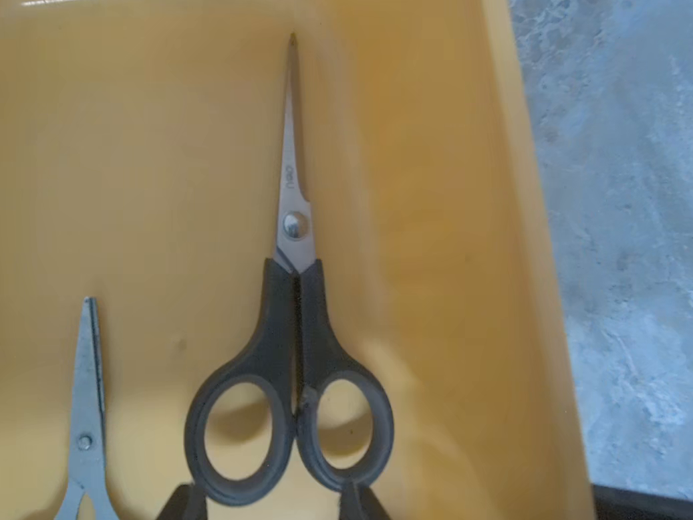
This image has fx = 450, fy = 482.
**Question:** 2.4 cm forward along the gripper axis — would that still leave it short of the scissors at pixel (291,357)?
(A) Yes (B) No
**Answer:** (A) Yes

